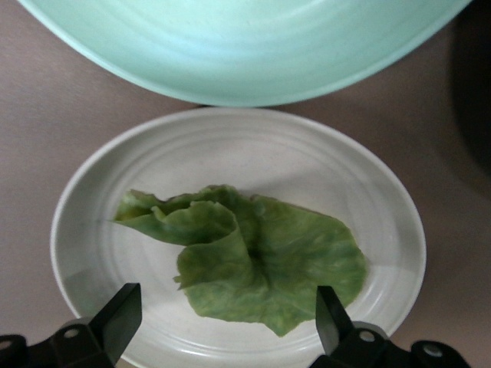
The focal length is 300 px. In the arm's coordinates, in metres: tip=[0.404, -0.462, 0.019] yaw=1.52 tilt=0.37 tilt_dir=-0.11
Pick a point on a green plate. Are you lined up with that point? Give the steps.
Green plate: pixel (220, 53)
Where the gripper would land: (230, 286)
Offset right in the picture ≈ 0.002 m
Offset up in the picture ≈ 0.124 m
Picture right, in the arm's axes = (cos(yaw), sin(yaw)) = (cos(1.52), sin(1.52)) = (0.051, 0.999)
Picture up, in the arm's axes = (-sin(yaw), cos(yaw)) = (-0.999, 0.051)
Move = offset right * picture right + offset up * picture up = 0.002 * (0.051, 0.999) + 0.124 * (-0.999, 0.051) = (-0.124, 0.008) m
Goal = tip + move = (0.404, -0.462) + (-0.124, 0.008) = (0.280, -0.454) m
Distance to move = sqrt((-0.124)^2 + 0.008^2) = 0.124 m
Lined up (within 0.02 m)? 0.124 >= 0.02, so no
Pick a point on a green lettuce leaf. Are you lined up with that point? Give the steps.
Green lettuce leaf: pixel (256, 257)
Where the gripper would land: (230, 286)
Offset right in the picture ≈ 0.015 m
Offset up in the picture ≈ 0.017 m
Picture right, in the arm's axes = (cos(yaw), sin(yaw)) = (cos(1.52), sin(1.52)) = (0.051, 0.999)
Picture up, in the arm's axes = (-sin(yaw), cos(yaw)) = (-0.999, 0.051)
Move = offset right * picture right + offset up * picture up = 0.015 * (0.051, 0.999) + 0.017 * (-0.999, 0.051) = (-0.016, 0.016) m
Goal = tip + move = (0.404, -0.462) + (-0.016, 0.016) = (0.388, -0.446) m
Distance to move = sqrt((-0.016)^2 + 0.016^2) = 0.023 m
Lined up (within 0.02 m)? 0.023 >= 0.02, so no
